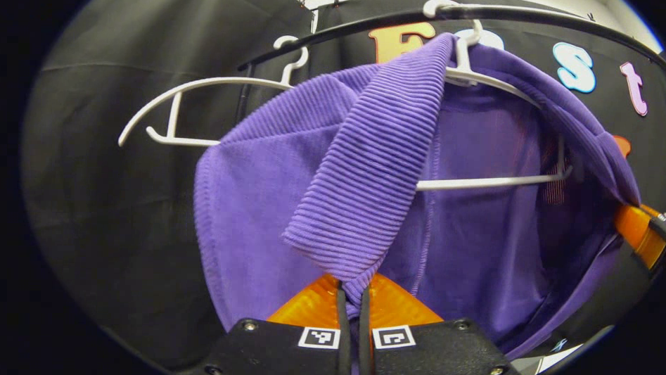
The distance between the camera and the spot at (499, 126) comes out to 136mm.
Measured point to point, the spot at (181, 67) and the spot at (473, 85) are 647mm apart.
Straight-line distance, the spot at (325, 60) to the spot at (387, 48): 280mm.
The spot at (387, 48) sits 661mm from the camera.
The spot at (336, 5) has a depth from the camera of 737mm.
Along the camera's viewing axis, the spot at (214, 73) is 513mm out.
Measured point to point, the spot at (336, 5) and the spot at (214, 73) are 738mm apart.
